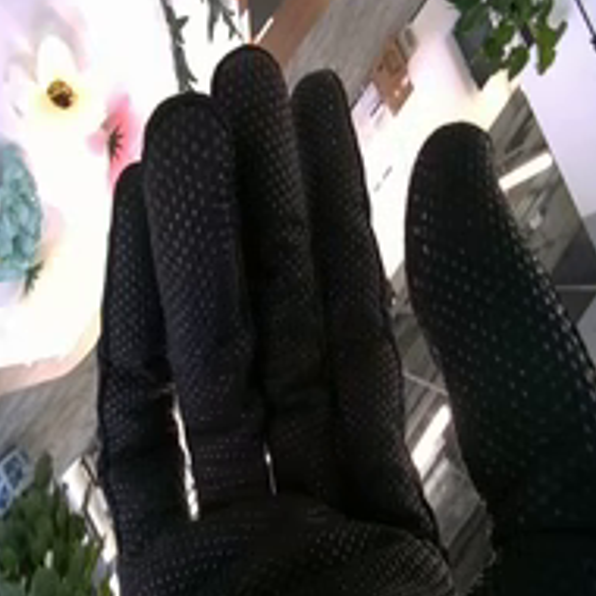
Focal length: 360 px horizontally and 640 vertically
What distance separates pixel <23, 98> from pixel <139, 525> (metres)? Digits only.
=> 0.194
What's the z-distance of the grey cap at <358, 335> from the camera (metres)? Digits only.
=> not found
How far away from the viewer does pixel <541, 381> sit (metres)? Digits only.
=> 0.061
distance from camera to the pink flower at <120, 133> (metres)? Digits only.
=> 0.283
